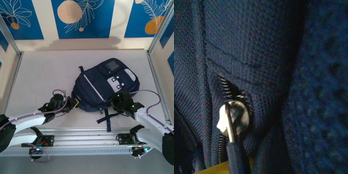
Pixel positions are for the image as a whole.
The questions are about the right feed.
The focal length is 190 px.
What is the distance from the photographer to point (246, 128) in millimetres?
89

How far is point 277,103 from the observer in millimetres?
85

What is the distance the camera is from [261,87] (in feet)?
0.265

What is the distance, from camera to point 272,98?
8.3 centimetres

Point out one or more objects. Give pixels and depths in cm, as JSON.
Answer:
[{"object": "silver zip slider", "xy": [234, 117], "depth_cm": 8.8}]

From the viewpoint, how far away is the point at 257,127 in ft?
0.289

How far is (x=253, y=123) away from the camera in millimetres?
88

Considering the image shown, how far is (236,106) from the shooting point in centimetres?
8.9
